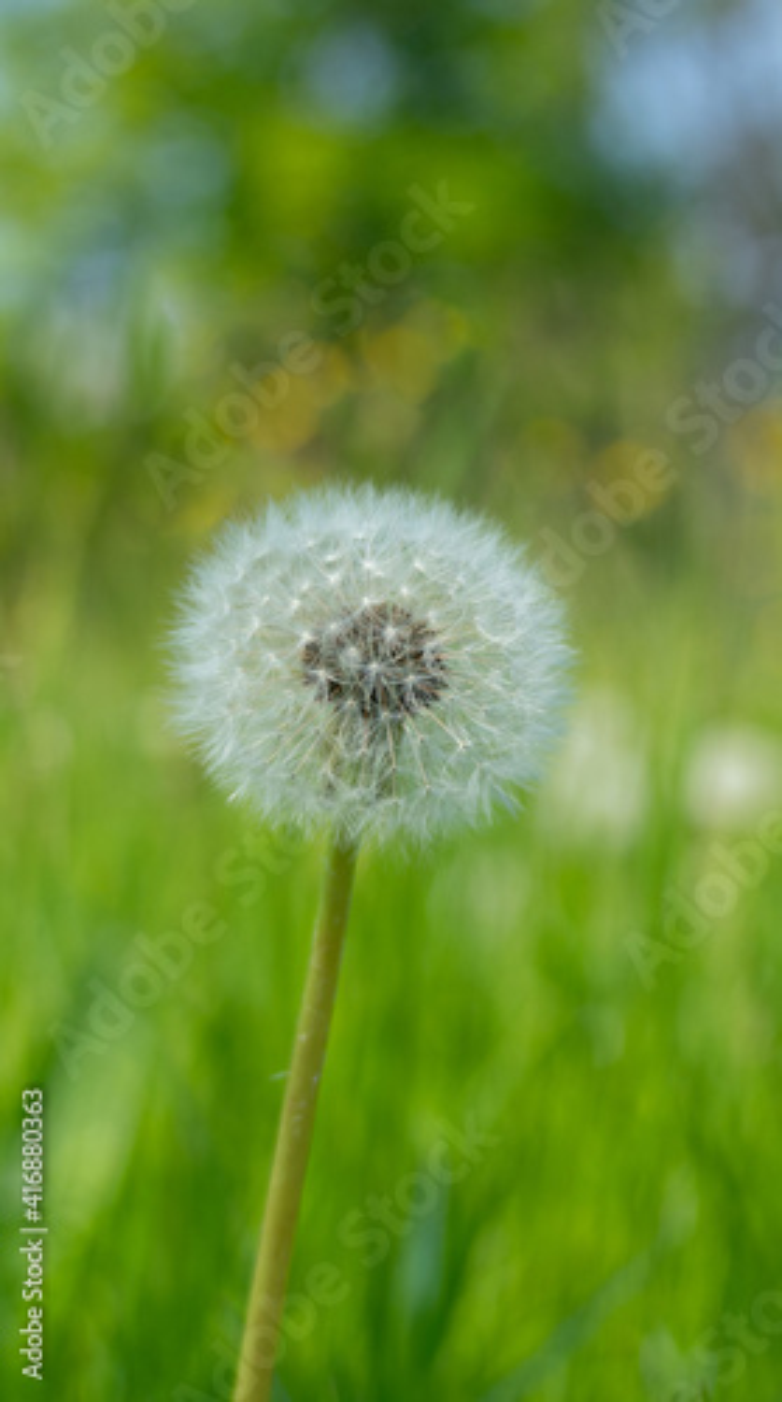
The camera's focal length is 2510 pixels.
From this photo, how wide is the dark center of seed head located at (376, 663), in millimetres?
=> Best guess: 16 millimetres.
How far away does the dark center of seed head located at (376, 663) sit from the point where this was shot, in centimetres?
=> Around 28.2 centimetres.
